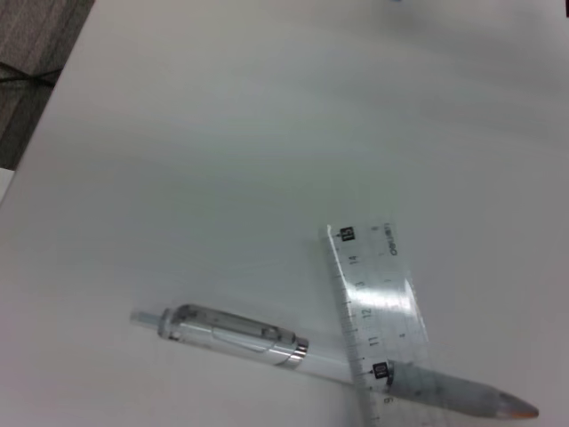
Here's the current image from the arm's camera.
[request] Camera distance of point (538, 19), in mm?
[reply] 269 millimetres
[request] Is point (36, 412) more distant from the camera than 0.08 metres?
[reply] Yes
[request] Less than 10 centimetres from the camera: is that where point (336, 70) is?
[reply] No
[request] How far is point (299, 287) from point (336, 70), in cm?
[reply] 10.5 centimetres
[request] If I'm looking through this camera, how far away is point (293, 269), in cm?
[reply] 21.4 centimetres
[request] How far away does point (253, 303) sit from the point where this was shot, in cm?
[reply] 20.7 centimetres
